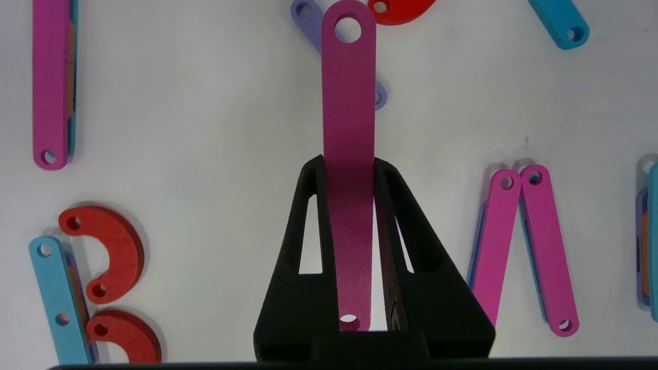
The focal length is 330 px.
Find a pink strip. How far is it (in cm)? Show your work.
Pixel: (348, 58)
Opposite edges: (325, 165), (373, 165)
Apparent span = 373 - 325 = 48 px
Physical span: about 1.8 cm
Distance = focal length * physical span / apparent span = 330 * 1.8 / 48 = 12.4 cm
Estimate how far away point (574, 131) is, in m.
0.23
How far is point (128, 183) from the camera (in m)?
0.23
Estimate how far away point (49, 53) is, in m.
0.20
